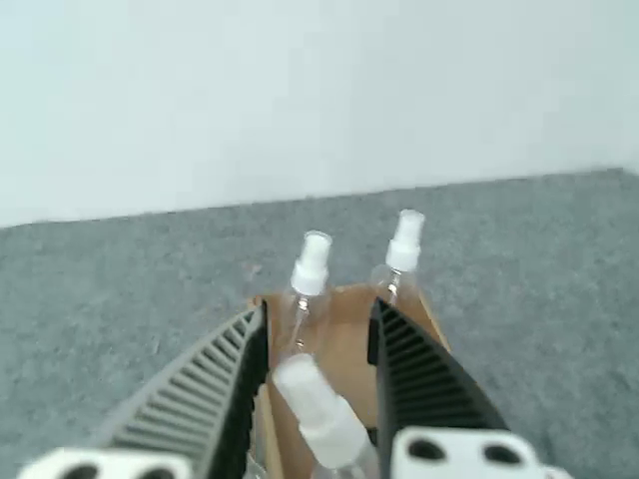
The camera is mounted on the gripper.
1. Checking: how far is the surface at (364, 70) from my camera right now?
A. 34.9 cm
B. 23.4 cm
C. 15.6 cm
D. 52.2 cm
D. 52.2 cm
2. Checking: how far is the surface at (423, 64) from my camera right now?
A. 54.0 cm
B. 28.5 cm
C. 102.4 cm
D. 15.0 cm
A. 54.0 cm
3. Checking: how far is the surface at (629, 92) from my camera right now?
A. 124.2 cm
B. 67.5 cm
B. 67.5 cm
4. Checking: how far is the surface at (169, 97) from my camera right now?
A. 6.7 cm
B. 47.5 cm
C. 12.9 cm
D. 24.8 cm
B. 47.5 cm
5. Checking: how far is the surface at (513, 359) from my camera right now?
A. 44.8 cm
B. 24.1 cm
A. 44.8 cm
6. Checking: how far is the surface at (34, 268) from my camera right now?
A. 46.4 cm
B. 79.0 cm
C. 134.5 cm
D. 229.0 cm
A. 46.4 cm
